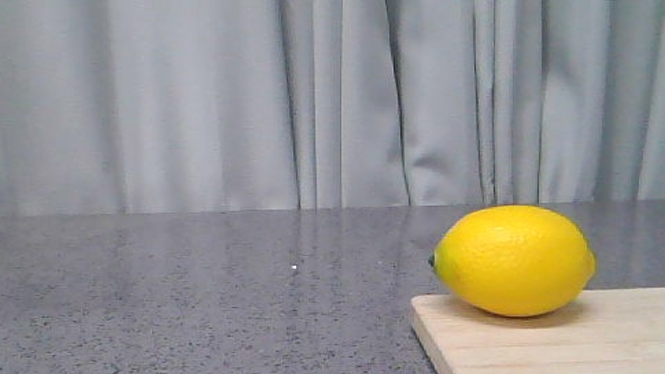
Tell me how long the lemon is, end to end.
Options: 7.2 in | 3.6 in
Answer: 3.6 in
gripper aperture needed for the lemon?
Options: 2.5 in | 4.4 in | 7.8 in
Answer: 2.5 in
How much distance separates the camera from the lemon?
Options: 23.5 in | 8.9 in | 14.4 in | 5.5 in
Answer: 14.4 in
